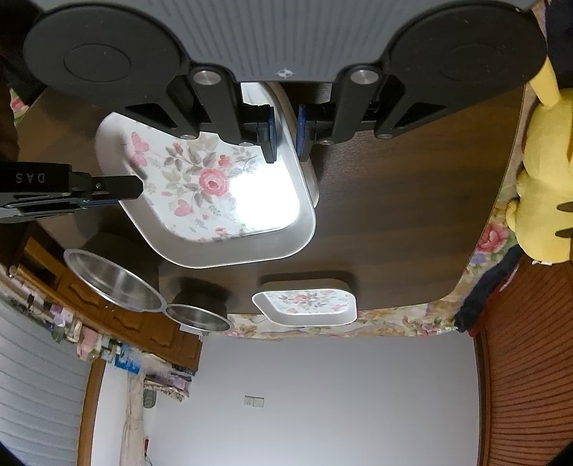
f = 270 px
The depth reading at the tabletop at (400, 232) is 0.251 m.
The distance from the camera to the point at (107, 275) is 0.353 m.
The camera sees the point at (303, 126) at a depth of 0.102 m.
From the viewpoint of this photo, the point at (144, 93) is 0.058 m away.
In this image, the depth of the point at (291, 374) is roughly 1.825 m.
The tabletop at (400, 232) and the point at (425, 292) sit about 0.170 m from each other.
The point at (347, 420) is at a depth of 1.473 m.
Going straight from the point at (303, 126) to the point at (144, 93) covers 0.063 m.
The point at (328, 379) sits 1.730 m from the camera.
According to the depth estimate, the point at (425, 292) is 0.351 m from the camera.
